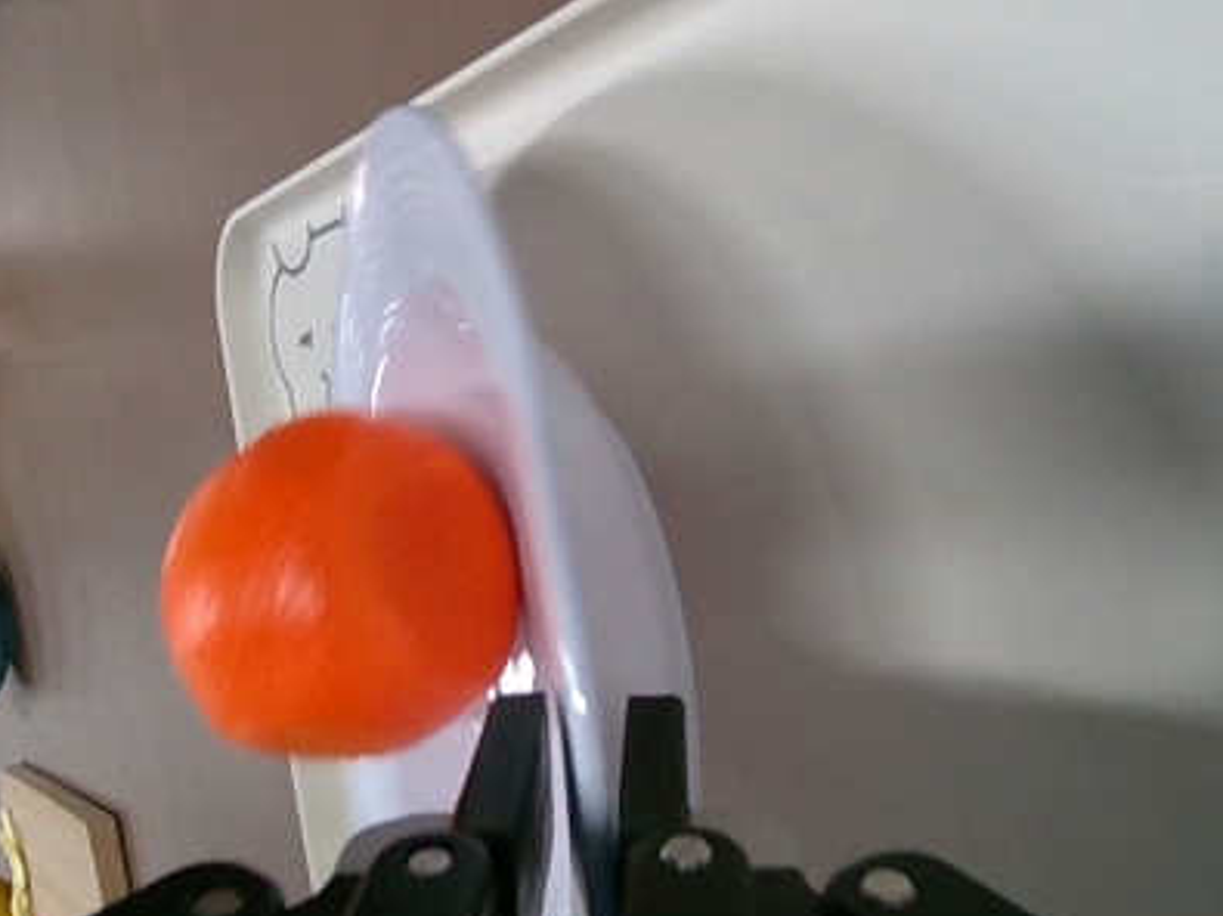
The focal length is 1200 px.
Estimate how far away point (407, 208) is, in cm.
22.2
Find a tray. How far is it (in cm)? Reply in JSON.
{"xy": [1072, 233], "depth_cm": 16.4}
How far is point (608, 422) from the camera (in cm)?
23.7
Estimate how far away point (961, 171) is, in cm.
17.7
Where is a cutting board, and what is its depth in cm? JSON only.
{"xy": [75, 852], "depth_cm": 70.7}
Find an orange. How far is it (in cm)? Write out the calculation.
Position in the image: (342, 564)
Opposite edges: (340, 413), (340, 753)
Apparent span = 753 - 413 = 340 px
True span ~ 5.1 cm
Depth = focal length * true span / apparent span = 1200 * 5.1 / 340 = 18.0 cm
